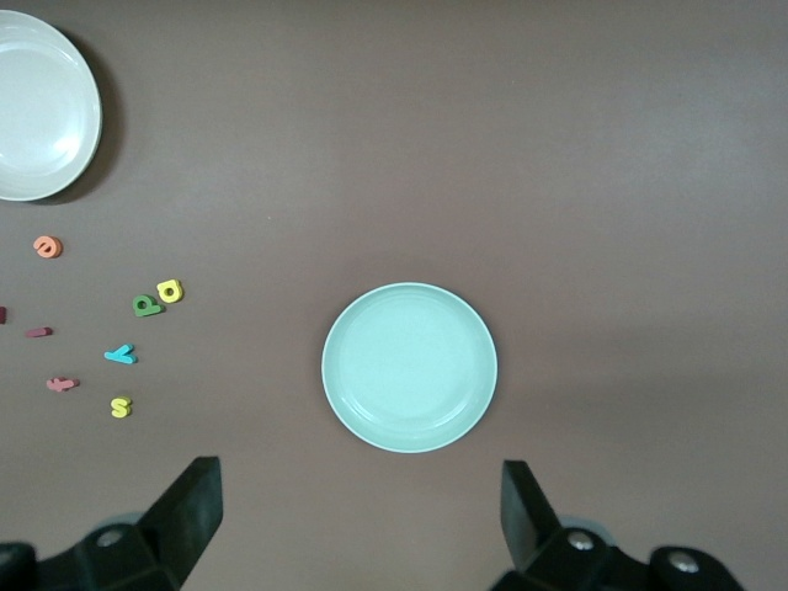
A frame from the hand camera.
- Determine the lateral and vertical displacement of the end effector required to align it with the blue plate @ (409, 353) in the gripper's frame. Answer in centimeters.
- Right: 2.9 centimeters, down: 5.1 centimeters.
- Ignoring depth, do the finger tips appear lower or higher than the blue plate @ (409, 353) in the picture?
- Lower.
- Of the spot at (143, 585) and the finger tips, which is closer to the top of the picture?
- The finger tips.
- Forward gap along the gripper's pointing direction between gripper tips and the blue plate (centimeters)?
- 38.7 centimeters.
